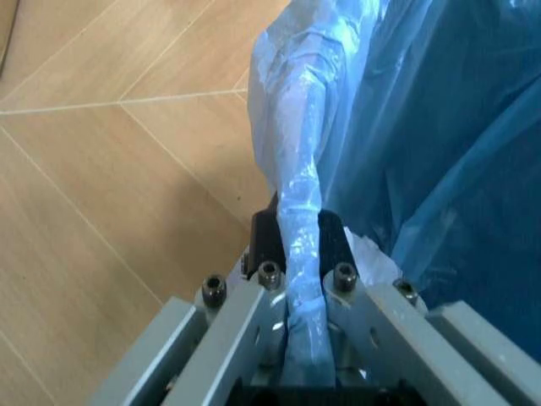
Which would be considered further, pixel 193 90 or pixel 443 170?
pixel 193 90

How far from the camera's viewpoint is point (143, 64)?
0.50 metres

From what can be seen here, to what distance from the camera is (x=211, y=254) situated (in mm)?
409

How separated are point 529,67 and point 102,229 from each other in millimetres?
480

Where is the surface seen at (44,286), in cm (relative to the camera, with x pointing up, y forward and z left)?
(-8.6, 37.5, 31.3)

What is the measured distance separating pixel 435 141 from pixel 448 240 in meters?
0.07

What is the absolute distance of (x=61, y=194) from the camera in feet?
1.36

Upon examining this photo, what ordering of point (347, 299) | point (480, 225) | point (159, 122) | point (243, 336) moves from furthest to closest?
point (159, 122), point (480, 225), point (347, 299), point (243, 336)

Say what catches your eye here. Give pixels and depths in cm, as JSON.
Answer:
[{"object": "blue bag", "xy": [439, 152], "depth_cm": 21.3}, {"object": "floor", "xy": [101, 169], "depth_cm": 43.2}]

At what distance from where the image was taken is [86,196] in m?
0.42

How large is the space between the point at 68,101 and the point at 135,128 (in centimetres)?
12.5

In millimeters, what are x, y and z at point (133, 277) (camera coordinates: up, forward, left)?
(-78, 389, 194)

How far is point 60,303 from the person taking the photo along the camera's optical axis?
0.37 m

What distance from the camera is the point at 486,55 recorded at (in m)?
0.17

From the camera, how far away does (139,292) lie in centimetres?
38.4

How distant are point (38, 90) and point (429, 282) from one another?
61.7cm

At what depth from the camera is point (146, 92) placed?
0.48 meters

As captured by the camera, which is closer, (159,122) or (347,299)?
(347,299)
